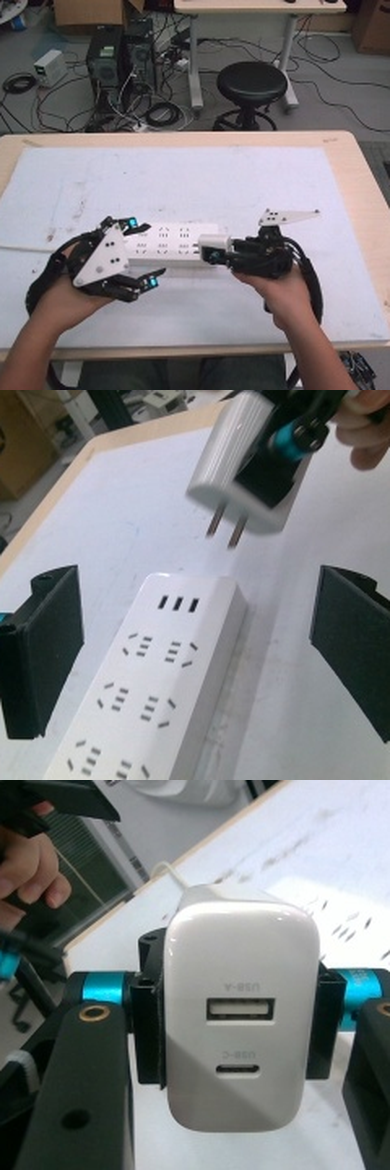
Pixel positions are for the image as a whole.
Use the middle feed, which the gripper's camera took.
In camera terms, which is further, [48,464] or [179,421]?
[48,464]

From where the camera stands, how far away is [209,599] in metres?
0.272

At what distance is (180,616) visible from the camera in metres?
0.269

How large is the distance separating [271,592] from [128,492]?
295 mm

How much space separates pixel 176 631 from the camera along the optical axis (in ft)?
0.858

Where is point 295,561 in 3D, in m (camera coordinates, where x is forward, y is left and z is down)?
(0.309, -0.084, -0.020)

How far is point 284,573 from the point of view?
0.304 meters

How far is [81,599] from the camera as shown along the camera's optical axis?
0.373 meters

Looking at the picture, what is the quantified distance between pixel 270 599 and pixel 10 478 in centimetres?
322.2

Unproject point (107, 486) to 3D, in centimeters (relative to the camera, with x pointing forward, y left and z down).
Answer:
(53.9, 13.6, -15.3)

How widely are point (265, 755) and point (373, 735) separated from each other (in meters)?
0.061

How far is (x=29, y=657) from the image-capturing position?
7.2 centimetres

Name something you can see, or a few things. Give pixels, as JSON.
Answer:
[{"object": "charger", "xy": [236, 464]}]

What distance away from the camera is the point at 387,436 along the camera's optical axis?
214 millimetres

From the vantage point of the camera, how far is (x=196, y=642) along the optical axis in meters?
0.249

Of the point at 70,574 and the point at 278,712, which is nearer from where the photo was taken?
the point at 70,574

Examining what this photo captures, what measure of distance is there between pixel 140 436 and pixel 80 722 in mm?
543

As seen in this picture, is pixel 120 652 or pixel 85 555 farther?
pixel 85 555
